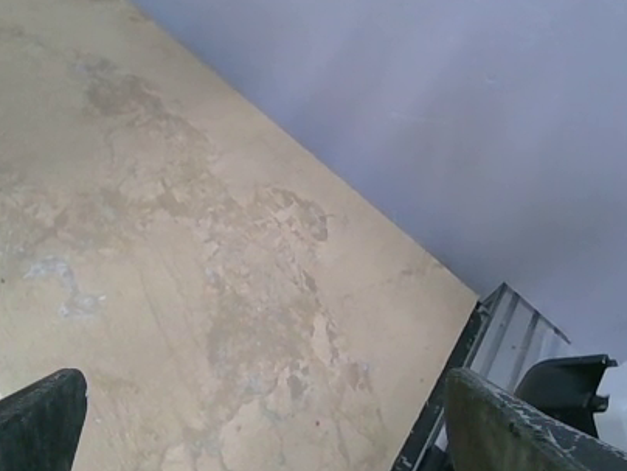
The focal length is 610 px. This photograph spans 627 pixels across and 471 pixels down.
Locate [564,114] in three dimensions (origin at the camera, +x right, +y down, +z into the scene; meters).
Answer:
(0.240, -0.115, 0.593)

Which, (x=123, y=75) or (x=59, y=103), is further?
(x=123, y=75)

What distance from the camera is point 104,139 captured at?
1.767 ft

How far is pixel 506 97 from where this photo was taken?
0.611 meters

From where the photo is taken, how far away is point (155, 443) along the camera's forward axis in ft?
1.214

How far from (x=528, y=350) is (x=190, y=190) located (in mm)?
386

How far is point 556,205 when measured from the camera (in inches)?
24.83

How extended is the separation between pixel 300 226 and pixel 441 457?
25.0 cm

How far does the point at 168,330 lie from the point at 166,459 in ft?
0.323

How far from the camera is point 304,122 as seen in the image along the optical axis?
2.341 ft

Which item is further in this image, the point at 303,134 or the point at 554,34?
the point at 303,134

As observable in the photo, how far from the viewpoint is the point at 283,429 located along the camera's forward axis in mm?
425

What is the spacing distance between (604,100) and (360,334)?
314 mm

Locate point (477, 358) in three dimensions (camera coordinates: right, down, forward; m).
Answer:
(0.160, 0.121, 0.589)

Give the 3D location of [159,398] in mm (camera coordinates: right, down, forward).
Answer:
(-103, 109, 393)

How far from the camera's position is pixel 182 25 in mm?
735

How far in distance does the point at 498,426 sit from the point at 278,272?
1.409 feet

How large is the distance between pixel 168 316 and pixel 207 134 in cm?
24.0

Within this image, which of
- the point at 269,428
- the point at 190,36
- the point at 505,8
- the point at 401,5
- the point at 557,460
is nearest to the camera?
the point at 557,460

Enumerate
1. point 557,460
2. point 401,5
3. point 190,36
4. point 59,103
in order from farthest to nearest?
1. point 190,36
2. point 401,5
3. point 59,103
4. point 557,460

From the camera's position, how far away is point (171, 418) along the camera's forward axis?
387 millimetres

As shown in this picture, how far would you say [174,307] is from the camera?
1.480 ft
